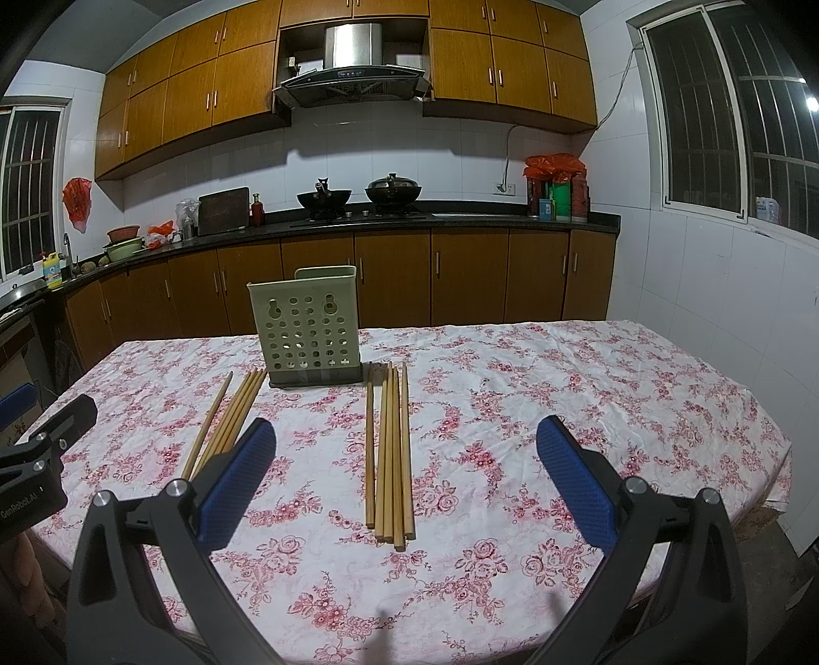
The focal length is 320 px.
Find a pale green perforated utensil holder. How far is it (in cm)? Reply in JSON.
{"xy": [306, 327], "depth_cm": 37.6}
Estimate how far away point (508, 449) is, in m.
0.287
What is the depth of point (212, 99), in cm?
123.2
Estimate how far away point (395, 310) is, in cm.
166.4
